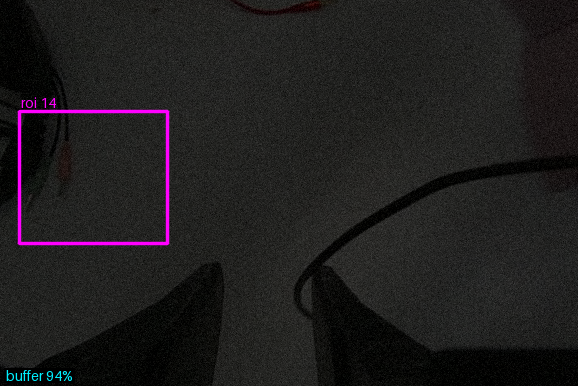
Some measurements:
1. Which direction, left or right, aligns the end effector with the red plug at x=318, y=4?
Right
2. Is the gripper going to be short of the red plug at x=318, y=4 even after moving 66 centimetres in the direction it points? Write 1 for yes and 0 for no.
0
